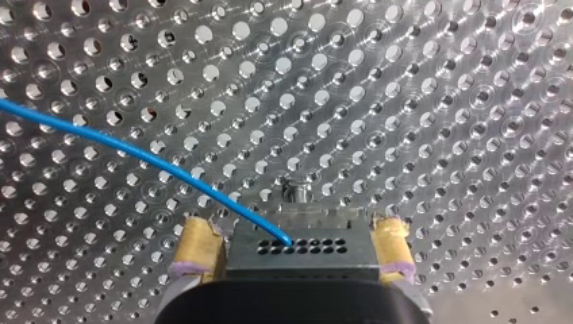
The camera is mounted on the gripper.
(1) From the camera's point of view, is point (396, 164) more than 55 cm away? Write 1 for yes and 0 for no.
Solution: 0
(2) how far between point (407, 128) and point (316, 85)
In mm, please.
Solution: Around 60 mm
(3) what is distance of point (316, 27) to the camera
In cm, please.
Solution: Around 21.3 cm
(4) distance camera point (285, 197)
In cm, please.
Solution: Around 25.6 cm
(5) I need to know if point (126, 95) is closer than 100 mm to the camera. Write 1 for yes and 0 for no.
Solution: 0
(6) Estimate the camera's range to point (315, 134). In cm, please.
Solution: Around 24.0 cm
